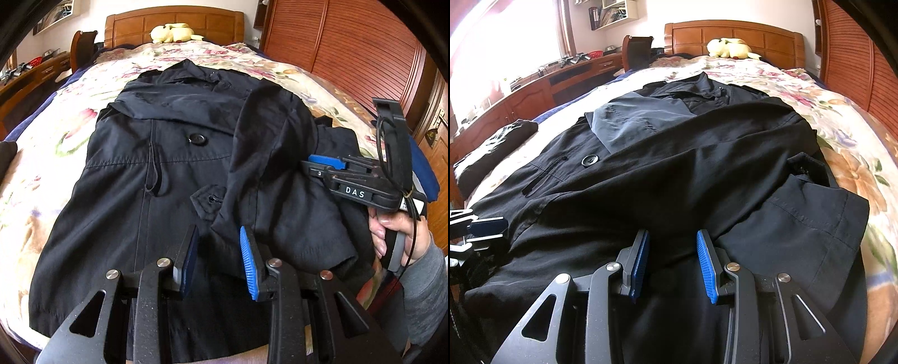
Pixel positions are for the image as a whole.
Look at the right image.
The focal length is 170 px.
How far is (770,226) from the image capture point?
0.374 feet

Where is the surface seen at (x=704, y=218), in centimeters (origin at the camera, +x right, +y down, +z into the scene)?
(2.2, 2.0, 12.7)

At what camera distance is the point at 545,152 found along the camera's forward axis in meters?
0.248

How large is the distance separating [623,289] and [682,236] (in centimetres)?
6.2

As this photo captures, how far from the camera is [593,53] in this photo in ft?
4.078

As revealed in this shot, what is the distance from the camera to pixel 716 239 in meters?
0.117

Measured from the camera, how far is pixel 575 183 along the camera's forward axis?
0.448 feet

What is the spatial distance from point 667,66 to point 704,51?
0.586 m

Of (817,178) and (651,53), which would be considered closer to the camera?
(817,178)

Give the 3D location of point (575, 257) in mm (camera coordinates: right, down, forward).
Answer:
(-70, 47, 103)

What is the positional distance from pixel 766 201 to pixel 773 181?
2.4 cm

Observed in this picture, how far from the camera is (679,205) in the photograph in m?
0.129

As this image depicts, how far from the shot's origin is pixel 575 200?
0.387 ft

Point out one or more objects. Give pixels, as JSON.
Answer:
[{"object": "dark folded garment", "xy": [497, 143]}, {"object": "wooden desk", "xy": [533, 92]}]

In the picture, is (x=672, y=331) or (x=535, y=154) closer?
(x=672, y=331)

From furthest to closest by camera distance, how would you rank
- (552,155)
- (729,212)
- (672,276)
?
(552,155) > (729,212) > (672,276)

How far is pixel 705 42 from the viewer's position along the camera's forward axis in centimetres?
118.5

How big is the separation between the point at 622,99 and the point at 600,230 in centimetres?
32.6
